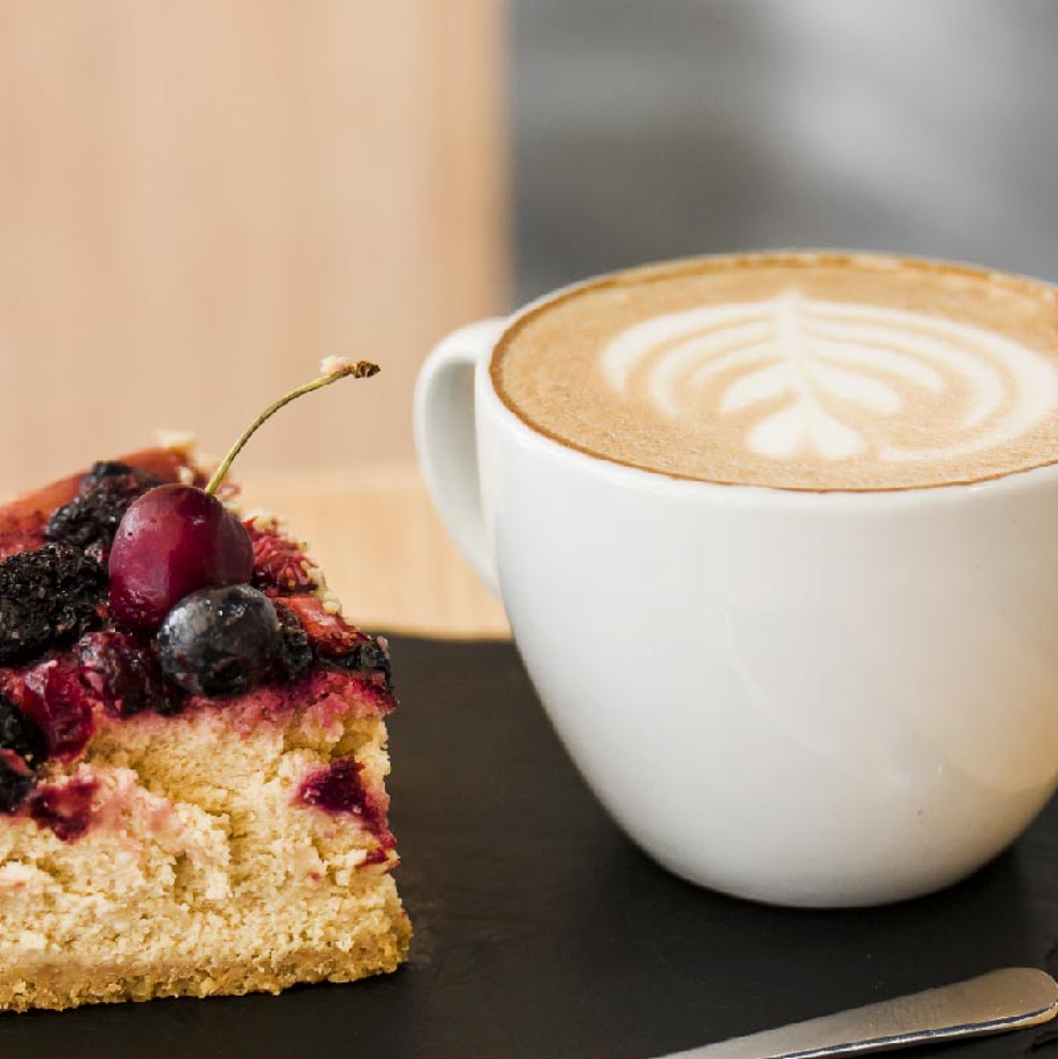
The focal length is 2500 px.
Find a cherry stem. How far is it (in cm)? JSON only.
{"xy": [292, 395], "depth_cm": 32.4}
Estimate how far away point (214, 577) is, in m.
0.316
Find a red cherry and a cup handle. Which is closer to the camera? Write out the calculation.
Red cherry: pixel (193, 529), depth ≈ 31.4 cm
Cup handle: pixel (456, 439), depth ≈ 38.0 cm
Compare the depths: 31.4 < 38.0
Closer to the camera: red cherry
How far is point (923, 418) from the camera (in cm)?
32.8
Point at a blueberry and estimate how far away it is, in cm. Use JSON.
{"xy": [220, 640], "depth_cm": 30.7}
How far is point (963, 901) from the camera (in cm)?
34.1
